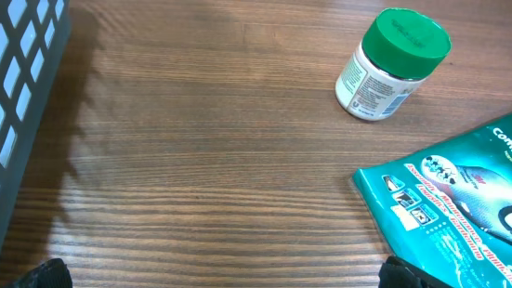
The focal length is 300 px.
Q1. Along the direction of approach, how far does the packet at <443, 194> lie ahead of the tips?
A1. 14.8 cm

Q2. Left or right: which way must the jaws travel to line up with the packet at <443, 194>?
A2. Right

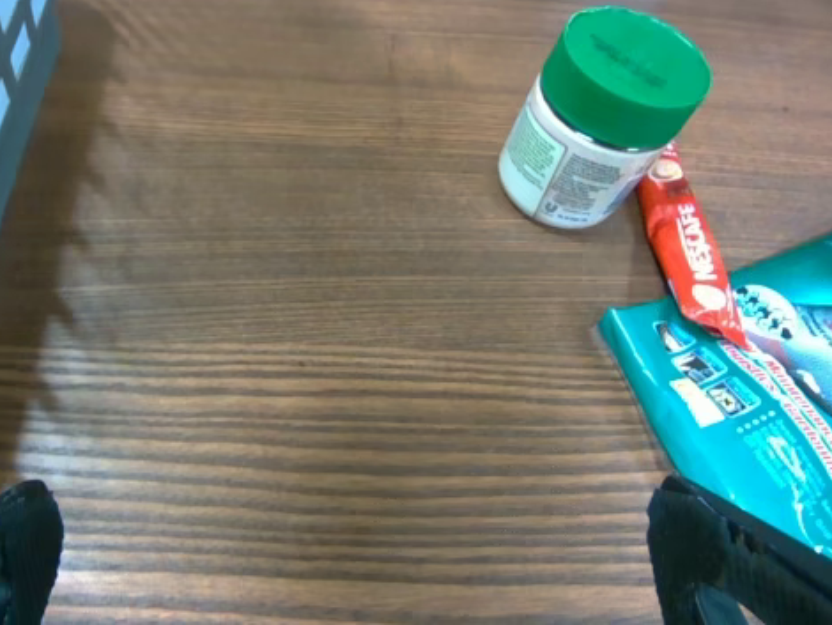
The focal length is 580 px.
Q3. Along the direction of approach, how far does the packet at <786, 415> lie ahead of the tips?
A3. 12.4 cm

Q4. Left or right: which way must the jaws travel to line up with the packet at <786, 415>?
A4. Right

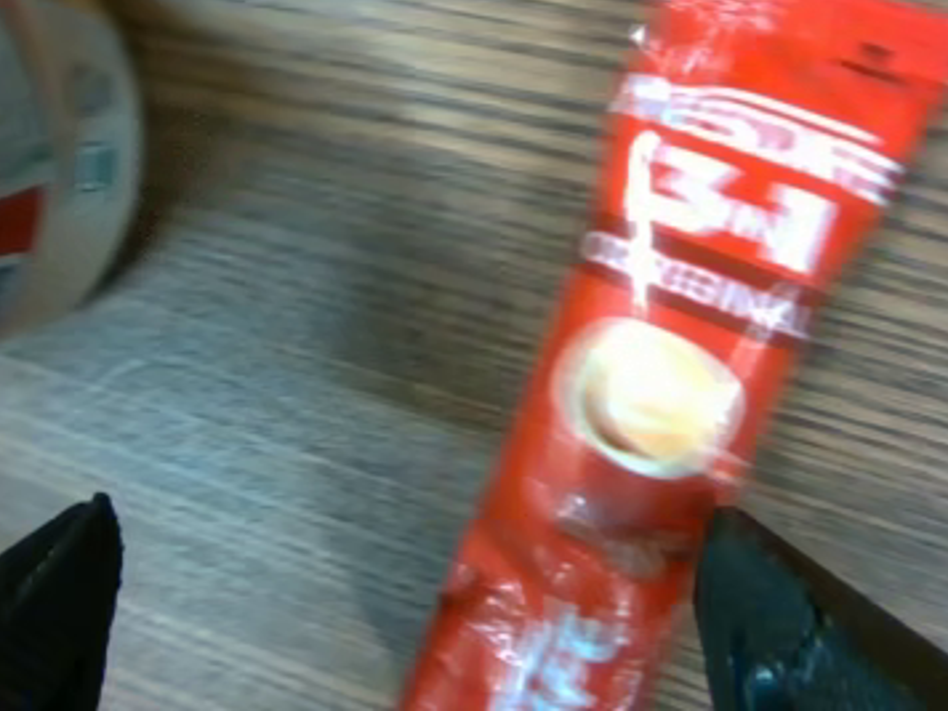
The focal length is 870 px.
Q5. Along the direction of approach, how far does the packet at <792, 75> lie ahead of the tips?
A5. 2.2 cm

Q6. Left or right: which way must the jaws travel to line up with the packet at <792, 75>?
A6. Right

